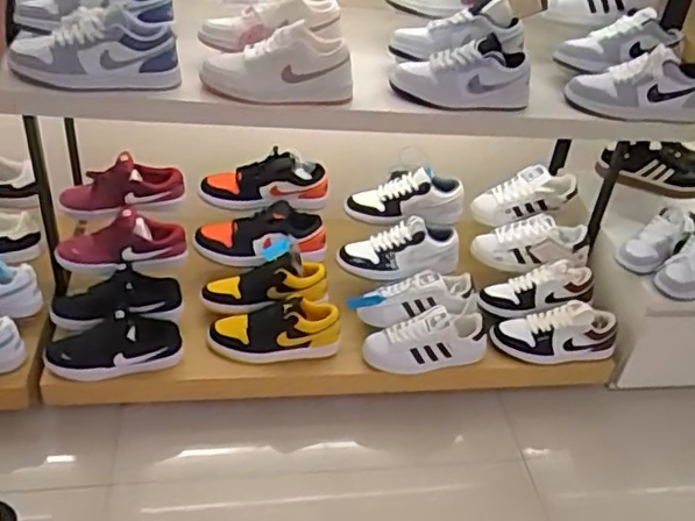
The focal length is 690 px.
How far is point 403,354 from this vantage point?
4.586ft

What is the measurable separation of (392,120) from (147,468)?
2.608ft

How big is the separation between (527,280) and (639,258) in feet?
0.791

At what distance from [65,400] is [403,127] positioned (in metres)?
0.817

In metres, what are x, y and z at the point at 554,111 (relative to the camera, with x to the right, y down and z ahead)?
(0.369, -0.266, 1.211)

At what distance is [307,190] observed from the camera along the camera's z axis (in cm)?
154.1

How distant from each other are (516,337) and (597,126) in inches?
19.60

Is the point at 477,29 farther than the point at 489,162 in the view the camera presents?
No

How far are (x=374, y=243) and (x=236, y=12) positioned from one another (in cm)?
57.6

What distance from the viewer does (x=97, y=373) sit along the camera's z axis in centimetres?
129.7

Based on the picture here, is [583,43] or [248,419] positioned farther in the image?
[248,419]

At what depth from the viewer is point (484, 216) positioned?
5.269 feet

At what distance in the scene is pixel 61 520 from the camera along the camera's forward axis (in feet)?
3.957

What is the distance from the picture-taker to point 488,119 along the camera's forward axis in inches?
46.44

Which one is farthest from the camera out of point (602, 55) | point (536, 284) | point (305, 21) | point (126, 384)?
point (536, 284)

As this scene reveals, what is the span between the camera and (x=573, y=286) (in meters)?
1.501

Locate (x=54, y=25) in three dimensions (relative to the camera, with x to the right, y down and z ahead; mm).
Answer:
(-422, -340, 1019)

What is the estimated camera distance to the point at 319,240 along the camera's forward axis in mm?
1497

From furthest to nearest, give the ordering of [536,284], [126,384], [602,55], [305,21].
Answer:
[536,284]
[126,384]
[602,55]
[305,21]

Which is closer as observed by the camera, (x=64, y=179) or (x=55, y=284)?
(x=55, y=284)

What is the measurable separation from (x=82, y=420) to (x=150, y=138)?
60.8 centimetres

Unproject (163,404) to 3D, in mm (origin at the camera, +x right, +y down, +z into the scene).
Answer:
(-367, 287, 1402)

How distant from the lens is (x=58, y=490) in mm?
1242
